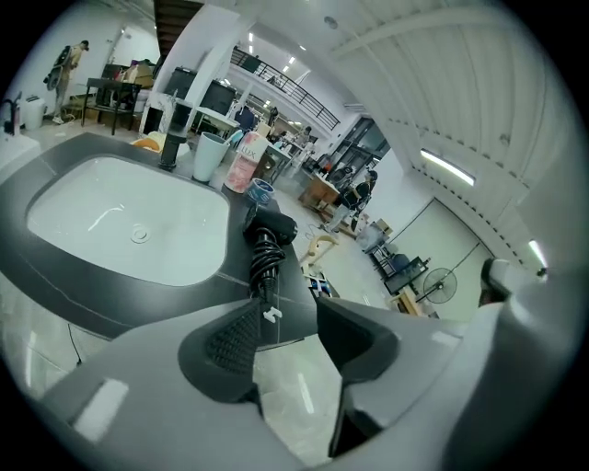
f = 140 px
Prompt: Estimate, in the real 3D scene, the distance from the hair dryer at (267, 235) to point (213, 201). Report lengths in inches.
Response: 7.3 in

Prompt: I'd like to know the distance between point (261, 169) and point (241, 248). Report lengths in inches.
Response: 81.2 in

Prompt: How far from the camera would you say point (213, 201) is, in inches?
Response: 13.1 in

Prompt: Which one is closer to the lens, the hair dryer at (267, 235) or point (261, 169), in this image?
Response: The hair dryer at (267, 235)

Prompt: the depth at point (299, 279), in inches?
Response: 12.2 in

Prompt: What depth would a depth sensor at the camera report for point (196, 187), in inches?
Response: 12.8 in

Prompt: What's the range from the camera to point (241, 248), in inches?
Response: 10.9 in

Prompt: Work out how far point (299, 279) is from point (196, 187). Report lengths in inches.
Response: 14.1 in

